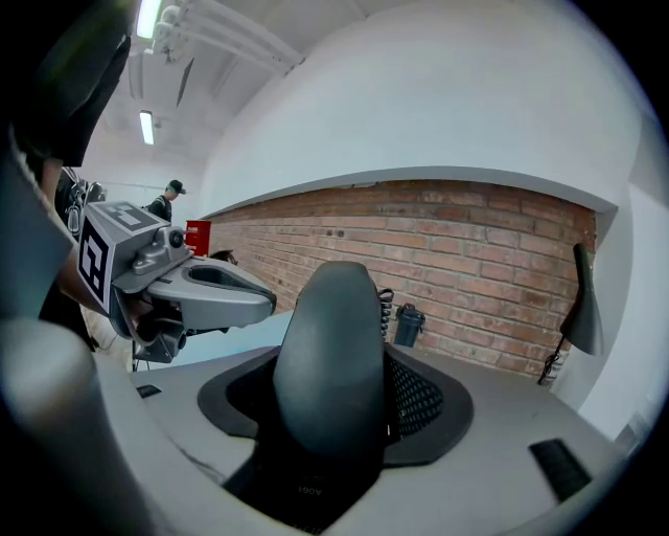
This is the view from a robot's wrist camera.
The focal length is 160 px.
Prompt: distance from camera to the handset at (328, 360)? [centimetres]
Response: 7 centimetres

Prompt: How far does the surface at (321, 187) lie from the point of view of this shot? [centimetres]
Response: 74 centimetres

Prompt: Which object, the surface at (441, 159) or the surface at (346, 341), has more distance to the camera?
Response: the surface at (441, 159)

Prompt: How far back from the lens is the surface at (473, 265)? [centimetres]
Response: 43 centimetres

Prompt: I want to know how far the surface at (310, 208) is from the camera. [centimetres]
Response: 86 centimetres

